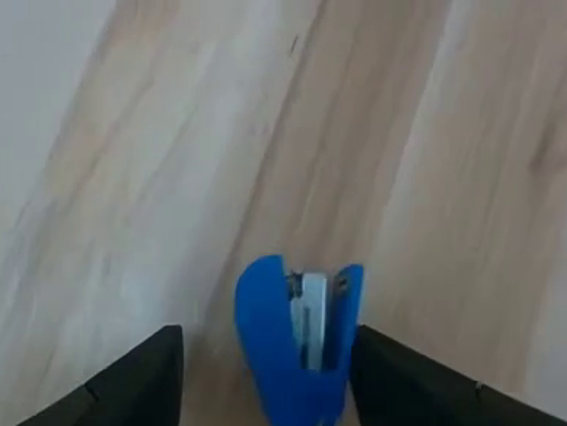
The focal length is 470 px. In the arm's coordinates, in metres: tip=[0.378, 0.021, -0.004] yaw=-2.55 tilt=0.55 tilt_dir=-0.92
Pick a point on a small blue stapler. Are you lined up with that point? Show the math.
Small blue stapler: pixel (289, 346)
Going straight down, the gripper lands at: (269, 345)
Error right in the picture ≈ 0.004 m
Error up in the picture ≈ 0.000 m
Picture right, in the arm's axes = (cos(yaw), sin(yaw)) = (cos(-2.55), sin(-2.55)) = (-0.830, -0.558)
Picture up, in the arm's axes = (-sin(yaw), cos(yaw)) = (0.558, -0.830)
Move = error right × picture right + error up × picture up = 0.004 × (-0.830, -0.558) + 0.000 × (0.558, -0.830) = (-0.003, -0.002) m
Target = tip + move = (0.378, 0.021) + (-0.003, -0.002) = (0.375, 0.019) m
Distance to move = √((-0.003)² + (-0.002)²) = 0.004 m
Lined up (within 0.02 m)? 0.004 < 0.02, so yes
